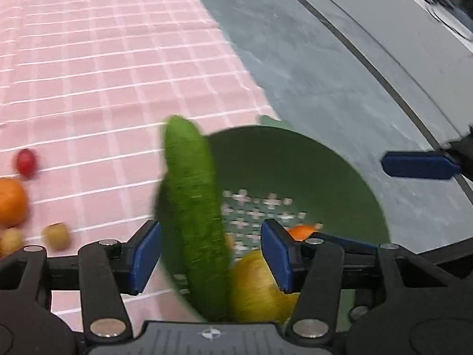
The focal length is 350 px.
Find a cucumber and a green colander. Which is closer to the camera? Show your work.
Cucumber: at (194, 200), depth ~ 23.2 cm
Green colander: at (276, 173), depth ~ 33.3 cm
Compare the depths: 23.2 < 33.3
Closer to the camera: cucumber
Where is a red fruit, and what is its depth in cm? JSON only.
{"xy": [25, 163], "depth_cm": 31.3}
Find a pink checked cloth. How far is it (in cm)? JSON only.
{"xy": [66, 52], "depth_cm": 46.0}
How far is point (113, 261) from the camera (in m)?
0.101
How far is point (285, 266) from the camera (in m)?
0.103
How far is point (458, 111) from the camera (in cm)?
113.0
